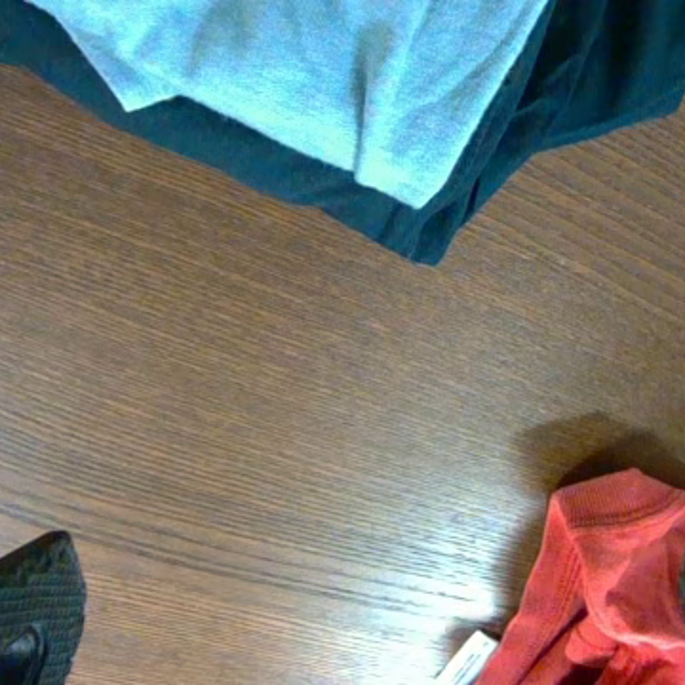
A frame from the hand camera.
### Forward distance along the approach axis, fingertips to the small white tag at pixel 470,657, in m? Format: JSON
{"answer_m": 0.120}

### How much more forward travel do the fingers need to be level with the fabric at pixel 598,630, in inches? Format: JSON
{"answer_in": 4.2}

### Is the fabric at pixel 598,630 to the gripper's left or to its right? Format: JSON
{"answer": "right"}

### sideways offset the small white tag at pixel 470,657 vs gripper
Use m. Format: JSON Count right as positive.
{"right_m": 0.039}

